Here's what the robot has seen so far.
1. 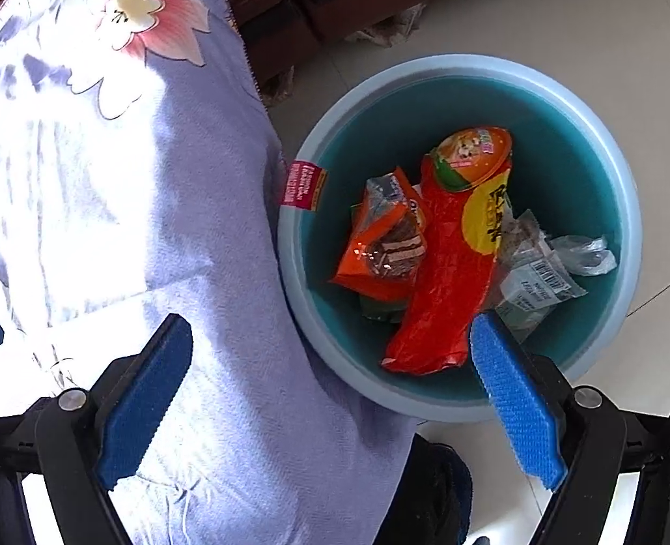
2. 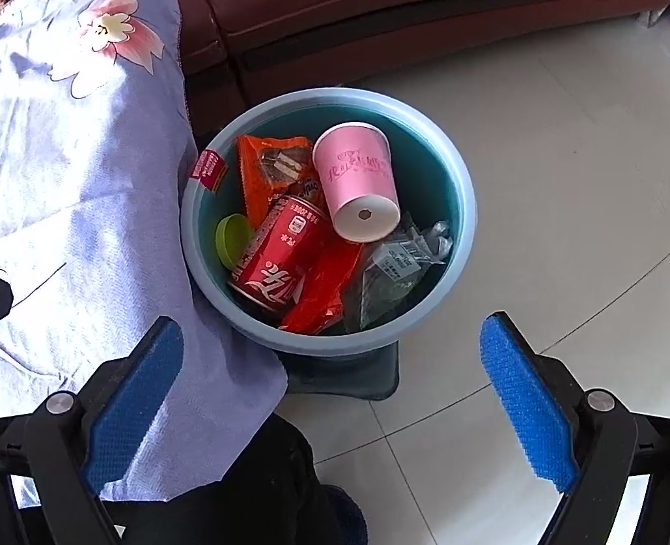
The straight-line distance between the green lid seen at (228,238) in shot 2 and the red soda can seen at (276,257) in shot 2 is 6 cm.
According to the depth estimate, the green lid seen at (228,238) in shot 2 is 35 cm from the camera.
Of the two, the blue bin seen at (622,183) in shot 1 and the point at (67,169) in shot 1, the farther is the point at (67,169) in shot 1.
